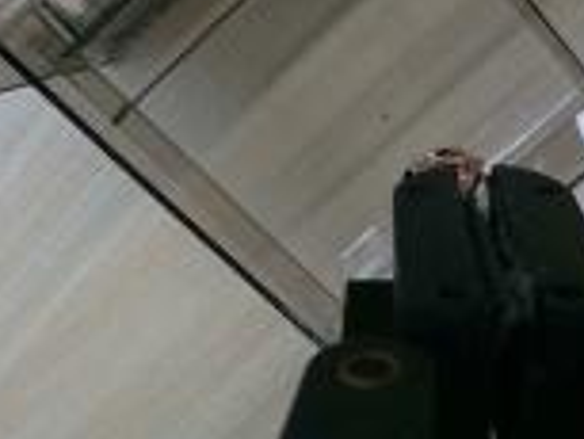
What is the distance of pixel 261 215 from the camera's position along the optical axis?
0.690 ft

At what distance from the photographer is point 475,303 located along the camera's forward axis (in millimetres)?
78

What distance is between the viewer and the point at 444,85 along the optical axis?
198 mm

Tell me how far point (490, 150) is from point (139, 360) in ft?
0.344

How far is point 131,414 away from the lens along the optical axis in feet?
0.745

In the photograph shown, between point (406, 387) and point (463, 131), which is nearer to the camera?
point (406, 387)

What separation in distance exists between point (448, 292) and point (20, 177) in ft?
0.506

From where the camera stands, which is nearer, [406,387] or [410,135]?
[406,387]

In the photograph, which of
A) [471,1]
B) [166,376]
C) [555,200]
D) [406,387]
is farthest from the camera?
[166,376]

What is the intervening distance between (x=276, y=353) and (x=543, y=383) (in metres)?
0.147

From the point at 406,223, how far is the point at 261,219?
0.383 ft

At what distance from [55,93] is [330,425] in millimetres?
96

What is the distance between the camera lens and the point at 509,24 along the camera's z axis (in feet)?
0.634

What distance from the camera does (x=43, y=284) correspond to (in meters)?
0.219

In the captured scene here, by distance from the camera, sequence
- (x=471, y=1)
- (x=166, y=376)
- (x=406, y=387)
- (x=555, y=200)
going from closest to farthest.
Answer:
(x=406, y=387) < (x=555, y=200) < (x=471, y=1) < (x=166, y=376)

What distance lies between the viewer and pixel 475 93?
0.651ft

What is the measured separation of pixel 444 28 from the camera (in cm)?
19.5

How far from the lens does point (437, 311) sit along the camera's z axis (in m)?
0.078

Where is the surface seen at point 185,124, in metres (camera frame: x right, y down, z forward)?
(-0.025, -0.023, 0.205)

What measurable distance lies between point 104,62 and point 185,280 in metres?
0.057

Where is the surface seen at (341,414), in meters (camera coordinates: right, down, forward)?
(0.004, 0.016, 0.068)

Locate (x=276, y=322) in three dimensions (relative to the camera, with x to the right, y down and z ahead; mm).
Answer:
(-3, 26, 218)

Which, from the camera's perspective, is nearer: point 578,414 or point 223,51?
point 578,414
